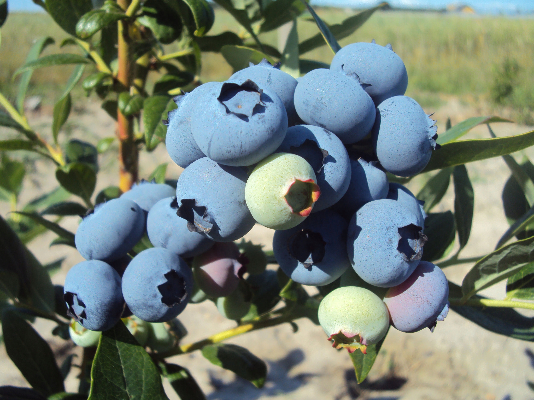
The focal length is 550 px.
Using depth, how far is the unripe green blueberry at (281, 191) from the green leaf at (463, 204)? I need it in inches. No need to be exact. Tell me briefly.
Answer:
Around 4 inches, point to point.
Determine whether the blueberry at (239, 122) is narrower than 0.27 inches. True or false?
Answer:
False.
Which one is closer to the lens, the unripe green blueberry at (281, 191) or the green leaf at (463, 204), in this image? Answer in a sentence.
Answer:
The unripe green blueberry is closer.
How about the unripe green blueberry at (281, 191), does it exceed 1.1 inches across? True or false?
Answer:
False.
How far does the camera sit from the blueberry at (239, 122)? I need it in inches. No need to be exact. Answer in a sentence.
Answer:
That's 4 inches.
